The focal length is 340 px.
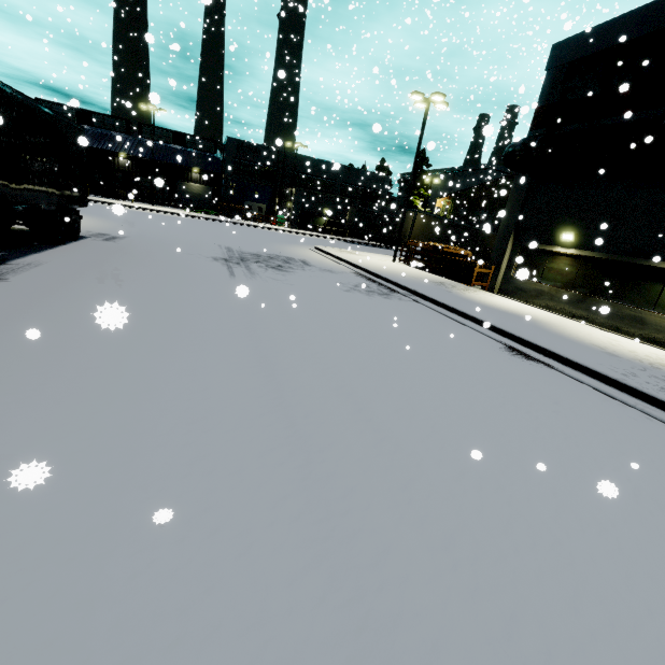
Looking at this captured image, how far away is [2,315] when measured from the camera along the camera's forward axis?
218 inches

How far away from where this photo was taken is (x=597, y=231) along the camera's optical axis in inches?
522

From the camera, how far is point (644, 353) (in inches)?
376

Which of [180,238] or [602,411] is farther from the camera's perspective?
[180,238]

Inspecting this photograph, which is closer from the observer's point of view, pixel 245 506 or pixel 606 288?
pixel 245 506

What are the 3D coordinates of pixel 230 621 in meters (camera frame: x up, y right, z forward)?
(-1.68, -0.59, 2.02)

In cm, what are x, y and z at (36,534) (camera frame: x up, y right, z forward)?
(-135, -198, 233)

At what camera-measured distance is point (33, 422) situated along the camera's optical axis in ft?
11.0

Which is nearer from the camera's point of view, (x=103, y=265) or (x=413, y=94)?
(x=103, y=265)

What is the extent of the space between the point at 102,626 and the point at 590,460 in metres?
5.14

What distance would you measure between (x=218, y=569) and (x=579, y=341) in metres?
10.7

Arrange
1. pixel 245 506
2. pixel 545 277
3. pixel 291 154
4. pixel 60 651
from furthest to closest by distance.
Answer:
pixel 291 154 > pixel 545 277 > pixel 245 506 > pixel 60 651

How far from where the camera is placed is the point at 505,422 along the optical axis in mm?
4909

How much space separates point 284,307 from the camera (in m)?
8.84

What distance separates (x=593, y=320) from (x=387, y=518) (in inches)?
563

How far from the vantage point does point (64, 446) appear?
10.2 ft

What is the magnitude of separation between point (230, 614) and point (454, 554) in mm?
1697

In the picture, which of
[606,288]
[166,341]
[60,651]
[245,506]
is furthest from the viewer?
[606,288]

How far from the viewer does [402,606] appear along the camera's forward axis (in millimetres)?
2277

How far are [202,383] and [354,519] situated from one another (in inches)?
104

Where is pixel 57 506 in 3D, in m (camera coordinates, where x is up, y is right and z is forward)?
(-1.27, -2.01, 2.54)

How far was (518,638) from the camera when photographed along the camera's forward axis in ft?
7.16

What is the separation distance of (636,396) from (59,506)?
877 cm
